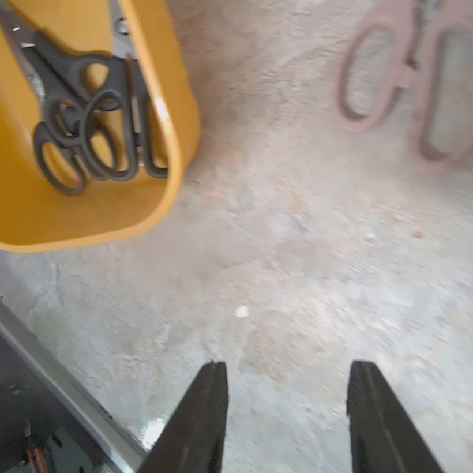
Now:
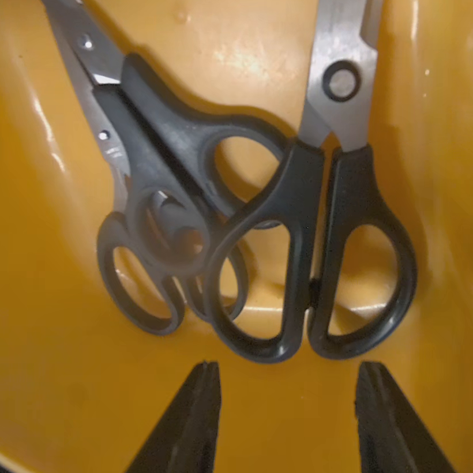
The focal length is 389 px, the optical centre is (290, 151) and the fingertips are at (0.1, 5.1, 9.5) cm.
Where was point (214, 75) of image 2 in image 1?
[77, 37]
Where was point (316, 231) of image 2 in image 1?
[131, 104]
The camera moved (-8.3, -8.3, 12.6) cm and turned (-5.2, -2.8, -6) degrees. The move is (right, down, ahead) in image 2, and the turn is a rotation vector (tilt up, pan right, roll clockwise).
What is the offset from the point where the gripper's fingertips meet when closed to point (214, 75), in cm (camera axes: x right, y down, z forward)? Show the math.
In image 1: (77, 37)
Lens distortion: small, but non-square pixels can throw off triangulation
Depth ≈ 11.3 cm
Right of the camera = (x − centre x) × depth ÷ focal length = (214 − 290) × 11.3 ÷ 389 = -2.2 cm
Down from the camera = (y − centre y) × depth ÷ focal length = (75 − 151) × 11.3 ÷ 389 = -2.2 cm
From the fingertips = (right, down, depth) − fingertips = (-2.2, -2.2, 11.3) − (0.1, 5.1, 9.5) = (-2.3, -7.3, 1.8) cm
Between the fingers? no
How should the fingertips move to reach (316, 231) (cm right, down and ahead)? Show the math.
In image 1: (131, 104)
Lens distortion: small
Without the rotation = (131, 104) rotated by (5.2, 2.8, 6) degrees = (158, 53)
Disparity in y = 53 − 231 = -178 px
Pixels from centre = 53 − 151 = -98 px
Depth = (focal length × move down − pixels from centre × move ahead) ÷ disparity = (389 × (-8.3) − (-98) × 12.6) ÷ (-178) = (-3228.7 − (-1234.8)) ÷ (-178) = -1993.9 ÷ (-178) = 11.2 cm
Right of the camera ≈ 0.8 cm
Down from the camera ≈ 2.1 cm
From the fingertips = (right, down, depth) − fingertips = (0.8, 2.1, 11.2) − (0.1, 5.1, 9.5) = (0.7, -3.0, 1.7) cm
Between the fingers? no
